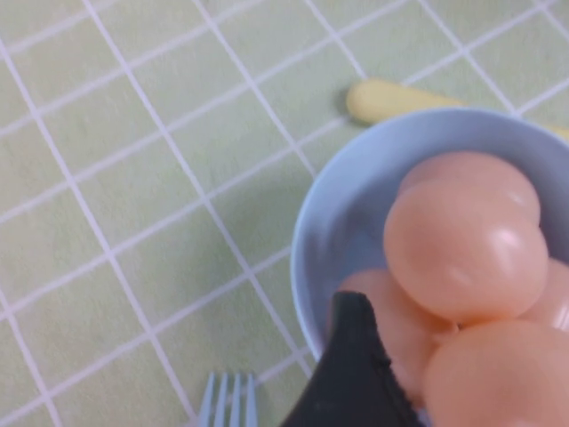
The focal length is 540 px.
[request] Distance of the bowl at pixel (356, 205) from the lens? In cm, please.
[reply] I'd estimate 22.6 cm.
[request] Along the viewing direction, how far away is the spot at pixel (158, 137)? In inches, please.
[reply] It's about 10.6 in away.
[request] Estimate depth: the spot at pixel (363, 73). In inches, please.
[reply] It's about 10.9 in away.
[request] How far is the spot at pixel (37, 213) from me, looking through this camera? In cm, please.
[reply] It's roughly 25.9 cm from the lens.
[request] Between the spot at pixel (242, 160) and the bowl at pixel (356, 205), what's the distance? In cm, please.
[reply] Approximately 6.7 cm.
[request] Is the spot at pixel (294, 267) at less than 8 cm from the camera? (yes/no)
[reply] no
